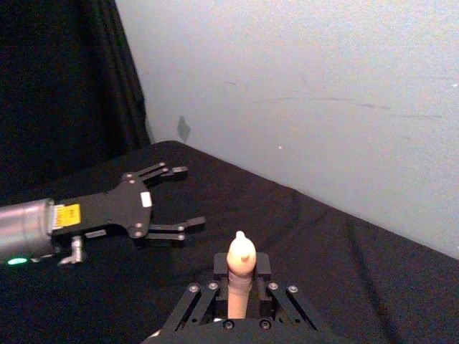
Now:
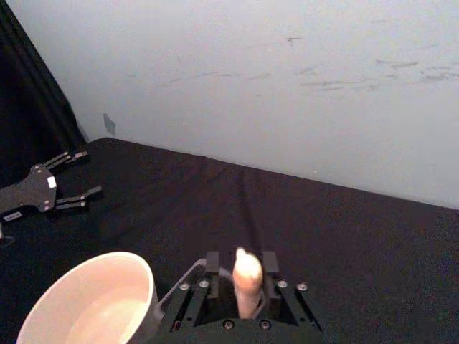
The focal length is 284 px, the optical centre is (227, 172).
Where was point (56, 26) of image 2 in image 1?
[156, 18]
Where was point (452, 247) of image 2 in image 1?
out of view
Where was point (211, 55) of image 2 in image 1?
[353, 78]
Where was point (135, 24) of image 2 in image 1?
[256, 27]
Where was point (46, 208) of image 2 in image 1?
[137, 233]
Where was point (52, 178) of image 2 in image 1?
[147, 194]
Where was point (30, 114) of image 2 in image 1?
[104, 102]
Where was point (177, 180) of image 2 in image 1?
[265, 212]
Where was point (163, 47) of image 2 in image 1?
[286, 59]
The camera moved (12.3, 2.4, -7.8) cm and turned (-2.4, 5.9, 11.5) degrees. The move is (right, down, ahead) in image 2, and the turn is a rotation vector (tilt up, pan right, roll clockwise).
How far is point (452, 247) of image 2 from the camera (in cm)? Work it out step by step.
In image 1: out of view, so can't triangulate
Depth ≈ 30.9 cm
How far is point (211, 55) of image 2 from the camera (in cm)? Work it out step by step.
In image 1: (353, 78)
Lens distortion: small
Without the rotation = (353, 78) rotated by (2.4, -5.9, -11.5) degrees = (300, 48)
Parallax in x = 300 - 211 = 89 px
Pixels from centre = 300 - 227 = 73 px
Depth = (focal length × move right - pixels from centre × move ahead) / parallax = (284 × 12.3 - 73 × (-7.8)) / 89 = (3493.2 - (-569.4)) / 89 = 4062.6 / 89 = 45.6 cm
